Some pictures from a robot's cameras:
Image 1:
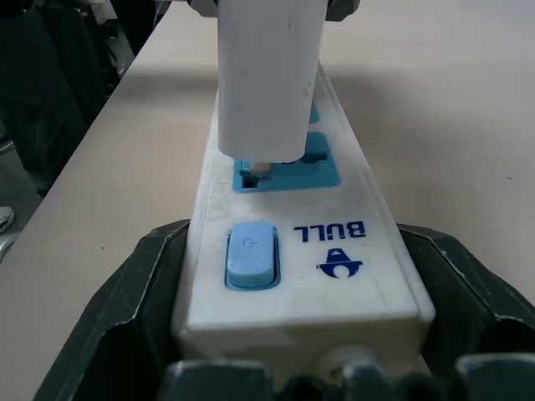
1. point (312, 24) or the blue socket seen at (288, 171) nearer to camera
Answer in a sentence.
Looking at point (312, 24) and the blue socket seen at (288, 171), what sits nearer the lens is point (312, 24).
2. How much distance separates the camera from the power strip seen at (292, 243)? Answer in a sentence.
The range from the camera to the power strip seen at (292, 243) is 3.1 inches.
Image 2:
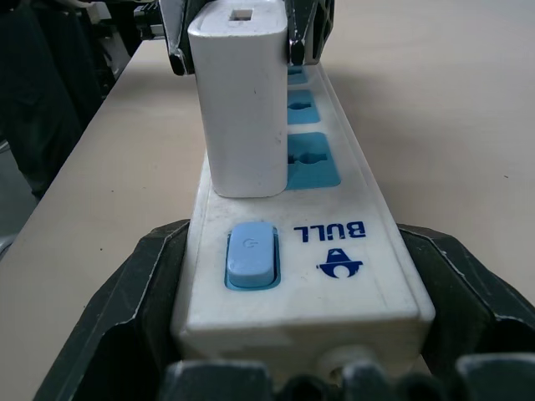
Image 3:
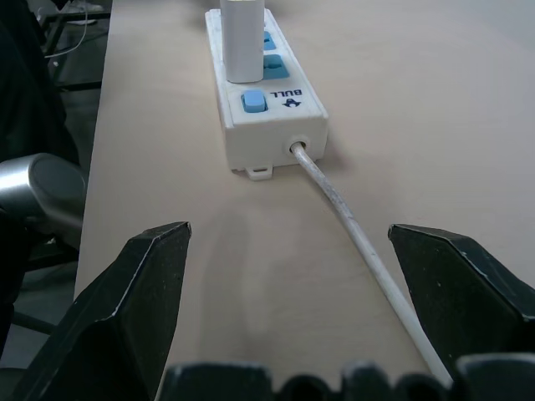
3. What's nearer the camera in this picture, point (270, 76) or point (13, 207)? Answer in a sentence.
Comparing point (270, 76) with point (13, 207), the nearer to the camera is point (270, 76).
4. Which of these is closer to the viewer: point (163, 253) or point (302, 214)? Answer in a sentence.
In this photo, of point (163, 253) and point (302, 214), the one closer to the camera is point (163, 253).
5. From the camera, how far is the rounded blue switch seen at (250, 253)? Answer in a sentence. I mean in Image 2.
The camera depth at the rounded blue switch seen at (250, 253) is 3.0 inches.
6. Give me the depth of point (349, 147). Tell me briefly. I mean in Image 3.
Measured from the camera, point (349, 147) is 8.7 inches away.
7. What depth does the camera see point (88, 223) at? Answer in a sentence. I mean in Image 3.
Seen from the camera, point (88, 223) lies at a depth of 7.1 inches.
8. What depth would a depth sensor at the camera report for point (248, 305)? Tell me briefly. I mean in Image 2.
Along the camera's viewing axis, point (248, 305) is 2.7 inches out.
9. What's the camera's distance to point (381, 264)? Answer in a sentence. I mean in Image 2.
From the look of it, point (381, 264) is 2.9 inches from the camera.
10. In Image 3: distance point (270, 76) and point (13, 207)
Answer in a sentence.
The direct distance between point (270, 76) and point (13, 207) works out to 11.6 inches.
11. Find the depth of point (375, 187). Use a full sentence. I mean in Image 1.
The distance from the camera to point (375, 187) comes out to 3.5 inches.
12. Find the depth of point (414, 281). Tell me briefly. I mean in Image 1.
Point (414, 281) lies at roughly 2.7 inches from the camera.
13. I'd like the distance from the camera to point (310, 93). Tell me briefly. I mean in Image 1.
The depth of point (310, 93) is 3.0 inches.
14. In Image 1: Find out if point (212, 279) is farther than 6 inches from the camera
No.
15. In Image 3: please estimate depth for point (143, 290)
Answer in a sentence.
The estimated depth of point (143, 290) from the camera is 2.6 inches.
